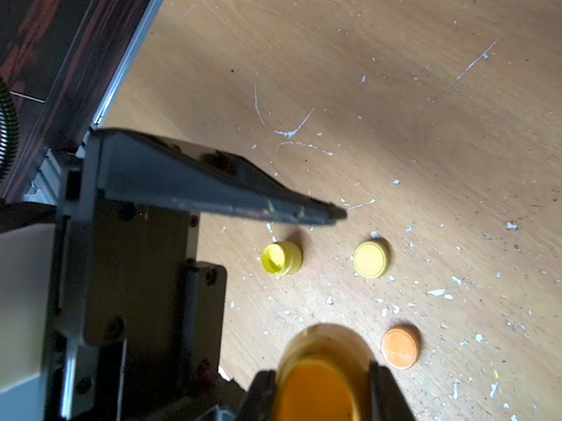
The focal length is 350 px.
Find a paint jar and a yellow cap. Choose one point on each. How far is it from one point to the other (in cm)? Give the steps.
Paint jar: pixel (282, 254), depth: about 35.1 cm
Yellow cap: pixel (372, 250), depth: about 32.8 cm
Offset in the image plane: about 8.7 cm
Depth offset = 35.1 - 32.8 = 2.3 cm
Total distance = sqrt(offset in the image plane^2 + depth offset^2) = sqrt(8.7^2 + 2.3^2) = 9.0 cm
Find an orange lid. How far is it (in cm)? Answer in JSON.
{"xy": [399, 344], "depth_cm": 30.8}
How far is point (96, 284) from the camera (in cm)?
11.7
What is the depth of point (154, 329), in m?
0.137
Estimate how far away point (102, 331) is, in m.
0.119
